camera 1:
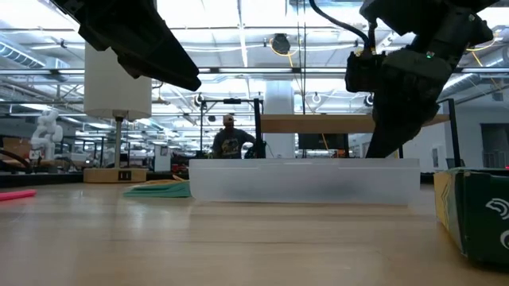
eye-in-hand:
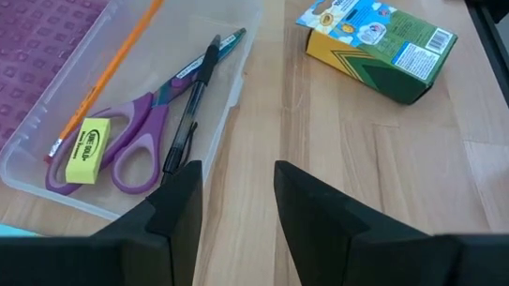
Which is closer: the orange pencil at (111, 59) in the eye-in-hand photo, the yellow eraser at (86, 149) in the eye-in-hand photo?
yellow eraser
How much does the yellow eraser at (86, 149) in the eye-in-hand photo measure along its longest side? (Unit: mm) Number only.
48
